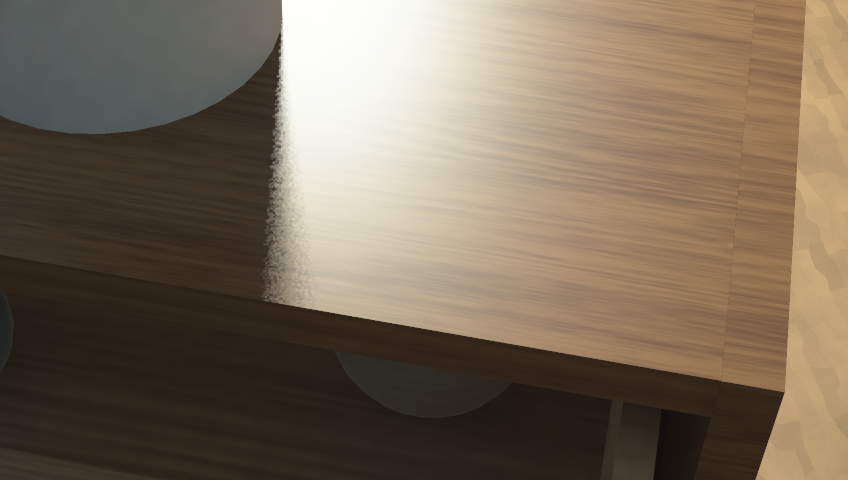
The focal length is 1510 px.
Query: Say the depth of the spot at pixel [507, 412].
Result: 41.6 cm
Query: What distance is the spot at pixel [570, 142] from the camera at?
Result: 31.6 cm
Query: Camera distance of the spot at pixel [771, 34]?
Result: 34.0 cm
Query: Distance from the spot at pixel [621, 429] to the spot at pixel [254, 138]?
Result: 9.6 cm
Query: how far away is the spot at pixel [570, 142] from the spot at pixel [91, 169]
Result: 9.9 cm
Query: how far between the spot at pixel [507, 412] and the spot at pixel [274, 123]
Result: 13.3 cm
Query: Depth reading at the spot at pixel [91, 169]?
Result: 30.7 cm
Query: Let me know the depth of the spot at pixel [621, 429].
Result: 30.8 cm
